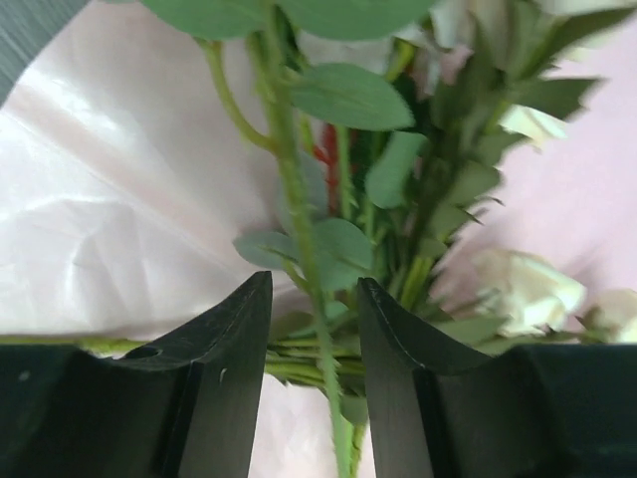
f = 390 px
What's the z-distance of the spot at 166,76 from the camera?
5.5 inches
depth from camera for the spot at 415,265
7.0 inches
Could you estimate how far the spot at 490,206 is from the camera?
8.8 inches
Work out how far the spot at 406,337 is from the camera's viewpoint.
3.4 inches
